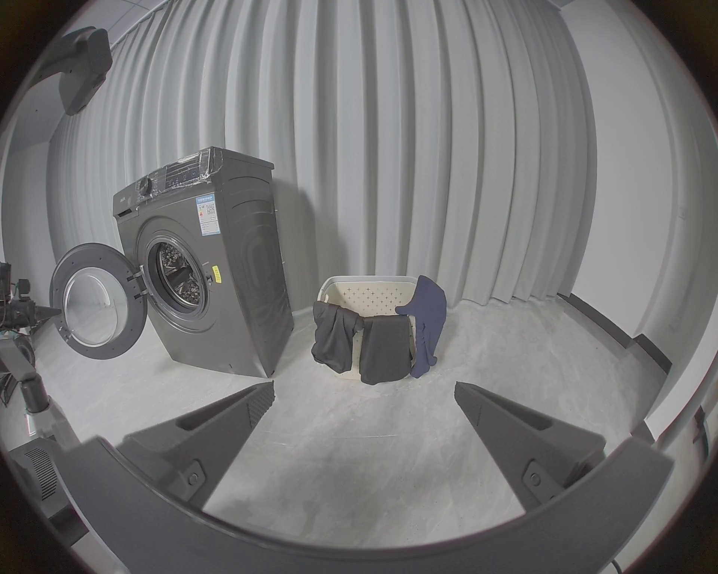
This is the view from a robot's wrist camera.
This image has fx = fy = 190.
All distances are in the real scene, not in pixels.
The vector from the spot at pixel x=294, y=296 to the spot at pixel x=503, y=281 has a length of one hundred forty centimetres.
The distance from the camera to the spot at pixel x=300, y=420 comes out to fifty-eight centimetres.
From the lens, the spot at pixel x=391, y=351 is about sixty centimetres away.
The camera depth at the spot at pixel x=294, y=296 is one hundred fourteen centimetres.
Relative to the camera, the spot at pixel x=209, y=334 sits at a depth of sixty-two centimetres.
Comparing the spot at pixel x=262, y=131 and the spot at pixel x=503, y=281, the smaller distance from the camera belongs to the spot at pixel x=262, y=131.
